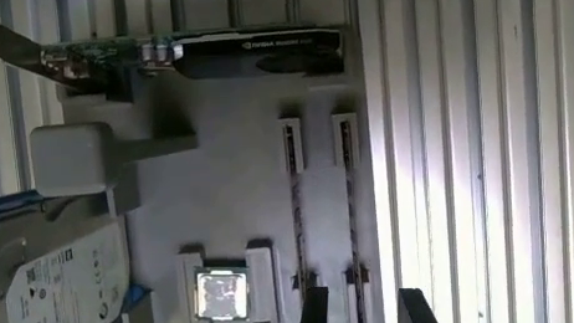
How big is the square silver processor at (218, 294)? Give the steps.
Physical size ≈ 3.4 cm
Edge pixels: (195, 294), (246, 294)
Apparent size = 246 - 195 = 51 px
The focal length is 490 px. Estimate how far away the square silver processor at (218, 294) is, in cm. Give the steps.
Depth = focal length * physical size / apparent size = 490 * 3.4 / 51 = 32.7 cm
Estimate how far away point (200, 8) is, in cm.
33.2
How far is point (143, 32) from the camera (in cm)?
33.3
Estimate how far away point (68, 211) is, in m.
0.271
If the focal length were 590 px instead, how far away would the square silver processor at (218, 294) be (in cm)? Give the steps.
Depth = focal length * physical size / apparent size = 590 * 3.4 / 51 = 39.3 cm
